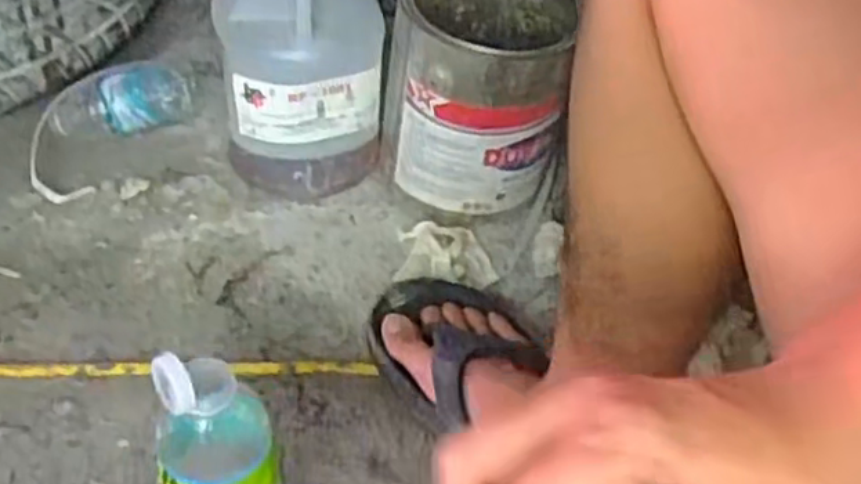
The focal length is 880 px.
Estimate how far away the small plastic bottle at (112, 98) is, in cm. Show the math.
Opposite edges: (50, 115), (191, 84)
Actual size ≈ 14.4 cm
Apparent size = √((191 − 50)² + (115 − 84)²) = 144 px
Distance = focal length × actual size ÷ apparent size = 880 × 14.4 ÷ 144 = 88.0 cm
